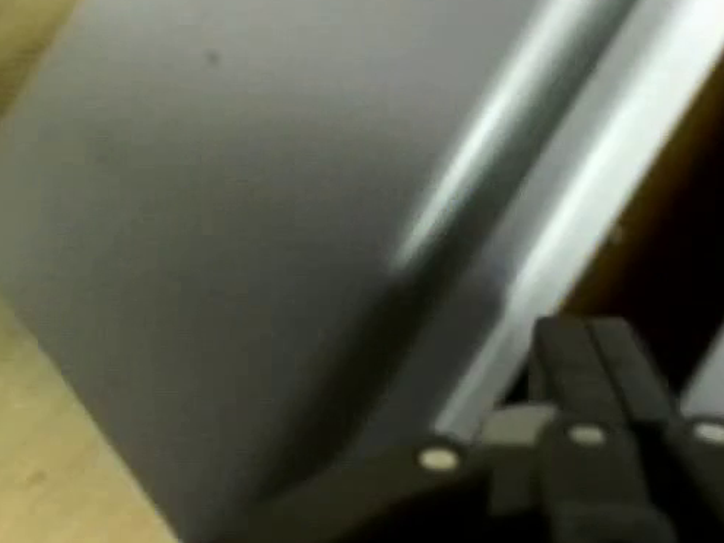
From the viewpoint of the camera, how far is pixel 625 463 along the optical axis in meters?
0.117

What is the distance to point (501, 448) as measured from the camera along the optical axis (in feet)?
0.415

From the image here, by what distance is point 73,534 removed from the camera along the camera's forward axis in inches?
22.48

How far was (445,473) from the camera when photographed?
0.386ft

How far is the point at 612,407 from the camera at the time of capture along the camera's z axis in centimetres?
13.3

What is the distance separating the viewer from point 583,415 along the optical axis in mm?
129

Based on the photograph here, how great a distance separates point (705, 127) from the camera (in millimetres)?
502

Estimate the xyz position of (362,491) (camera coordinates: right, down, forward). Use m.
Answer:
(0.000, 0.024, 0.114)

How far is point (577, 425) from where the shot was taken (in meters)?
0.126

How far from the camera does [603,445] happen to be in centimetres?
12.1
